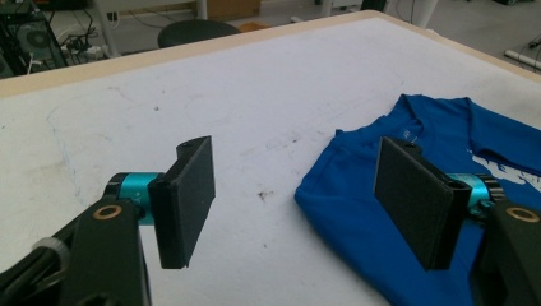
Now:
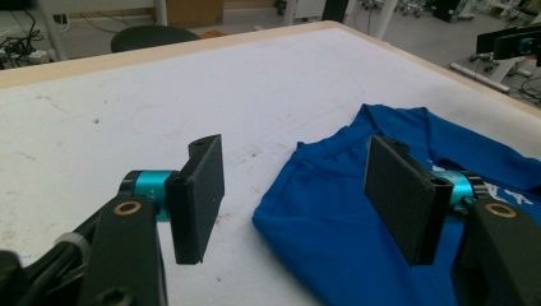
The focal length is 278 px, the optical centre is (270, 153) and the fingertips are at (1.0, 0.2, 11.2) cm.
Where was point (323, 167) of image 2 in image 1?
[360, 153]
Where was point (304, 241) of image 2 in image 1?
[341, 218]
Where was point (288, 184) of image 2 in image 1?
[327, 167]
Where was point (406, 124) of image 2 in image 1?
[446, 114]
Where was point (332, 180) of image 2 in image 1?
[369, 165]
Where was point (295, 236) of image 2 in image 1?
[333, 213]
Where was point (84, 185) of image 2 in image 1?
[151, 162]
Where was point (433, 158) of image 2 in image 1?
[473, 148]
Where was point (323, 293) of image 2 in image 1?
[357, 263]
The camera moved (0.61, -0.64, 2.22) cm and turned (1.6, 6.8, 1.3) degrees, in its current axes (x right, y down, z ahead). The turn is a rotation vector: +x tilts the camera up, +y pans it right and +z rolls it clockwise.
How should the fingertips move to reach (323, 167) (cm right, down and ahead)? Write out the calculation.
Same point in image 1: (360, 153)
Lens distortion: small
With the camera's turn undone = (360, 153) rotated by (-1.6, -6.8, -1.3) degrees = (325, 159)
Shift in y = 159 - 167 = -8 px, too small to triangulate
Depth ≈ 24.9 cm
Right of the camera = (x - centre x) * depth / focal length = (323 - 270) * 24.9 / 278 = 4.7 cm
Down from the camera = (y - centre y) * depth / focal length = (167 - 153) * 24.9 / 278 = 1.3 cm
Offset = (right, down, depth) - fingertips = (4.7, 1.3, 24.9) - (1.0, 0.2, 11.2) = (3.7, 1.1, 13.7) cm
If I closed now, would that point be between the fingertips? no
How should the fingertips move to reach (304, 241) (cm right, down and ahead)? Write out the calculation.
Same point in image 1: (341, 218)
Lens distortion: small
With the camera's turn undone = (341, 218) rotated by (-1.6, -6.8, -1.3) degrees = (309, 223)
Shift in y = 223 - 241 = -18 px
Pixels from centre = 223 - 153 = 70 px
Depth = (focal length * move down - pixels from centre * move ahead) / shift = (278 * (-0.64) - 70 * 2.22) / (-18) = (-177.92 - 155.4) / (-18) = -333.32 / (-18) = 18.5 cm
Right of the camera = (x - centre x) * depth / focal length = (304 - 270) * 18.5 / 278 = 2.3 cm
Down from the camera = (y - centre y) * depth / focal length = (241 - 153) * 18.5 / 278 = 5.9 cm
Offset = (right, down, depth) - fingertips = (2.3, 5.9, 18.5) - (1.0, 0.2, 11.2) = (1.3, 5.7, 7.3) cm
If I closed now, would that point be between the fingertips? no
